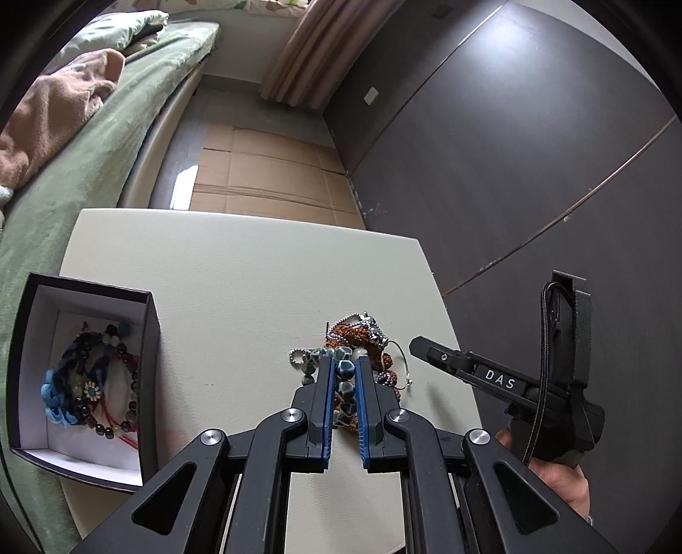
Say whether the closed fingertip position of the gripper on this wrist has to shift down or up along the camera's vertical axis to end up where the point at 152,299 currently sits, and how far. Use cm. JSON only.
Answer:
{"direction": "up", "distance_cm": 3.3}

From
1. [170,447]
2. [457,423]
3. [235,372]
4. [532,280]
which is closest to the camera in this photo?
[170,447]

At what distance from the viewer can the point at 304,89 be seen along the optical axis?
112.5 cm

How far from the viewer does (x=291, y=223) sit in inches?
10.84

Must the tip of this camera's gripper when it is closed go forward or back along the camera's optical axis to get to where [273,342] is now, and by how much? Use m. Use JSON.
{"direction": "forward", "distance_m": 0.079}

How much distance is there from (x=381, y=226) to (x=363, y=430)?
0.965 m

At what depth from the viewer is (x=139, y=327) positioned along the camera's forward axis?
0.490 feet

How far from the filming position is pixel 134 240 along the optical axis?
17.6 centimetres

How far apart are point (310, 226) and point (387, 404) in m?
0.237

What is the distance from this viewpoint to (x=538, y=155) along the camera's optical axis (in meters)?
0.453

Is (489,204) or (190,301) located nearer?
(190,301)

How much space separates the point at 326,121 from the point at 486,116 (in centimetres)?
112.1

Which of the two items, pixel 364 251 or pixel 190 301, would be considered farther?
pixel 364 251

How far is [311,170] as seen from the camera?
1074mm

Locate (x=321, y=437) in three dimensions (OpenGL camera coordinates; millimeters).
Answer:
(-7, -44, -73)

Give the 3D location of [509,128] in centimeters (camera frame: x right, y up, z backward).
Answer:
(46.0, 46.2, -50.4)

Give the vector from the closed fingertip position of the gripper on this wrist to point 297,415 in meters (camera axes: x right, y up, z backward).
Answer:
(-0.015, -0.004, 0.051)

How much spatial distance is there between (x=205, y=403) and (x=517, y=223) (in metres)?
0.702

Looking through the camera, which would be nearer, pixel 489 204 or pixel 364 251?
pixel 364 251

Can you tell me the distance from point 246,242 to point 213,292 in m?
0.062

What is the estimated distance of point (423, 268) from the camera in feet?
1.160

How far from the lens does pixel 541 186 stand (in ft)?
1.521

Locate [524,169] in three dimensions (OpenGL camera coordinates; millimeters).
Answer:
(464, 324, -496)

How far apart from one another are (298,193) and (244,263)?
829mm

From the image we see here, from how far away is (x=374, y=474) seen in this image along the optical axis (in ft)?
0.634

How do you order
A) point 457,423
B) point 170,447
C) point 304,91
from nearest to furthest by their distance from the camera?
point 170,447
point 457,423
point 304,91

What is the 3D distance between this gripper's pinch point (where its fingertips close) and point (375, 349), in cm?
10.6
